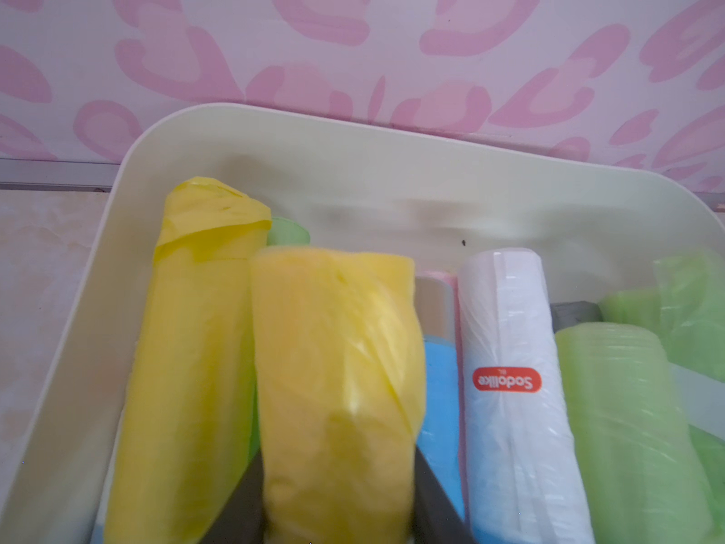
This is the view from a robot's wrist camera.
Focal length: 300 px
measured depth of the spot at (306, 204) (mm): 227
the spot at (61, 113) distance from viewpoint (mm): 192
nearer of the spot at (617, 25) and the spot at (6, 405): spot at (6, 405)
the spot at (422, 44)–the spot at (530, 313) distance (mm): 157
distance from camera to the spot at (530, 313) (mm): 150
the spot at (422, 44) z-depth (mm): 186
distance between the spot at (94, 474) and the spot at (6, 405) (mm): 87
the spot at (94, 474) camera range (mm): 129
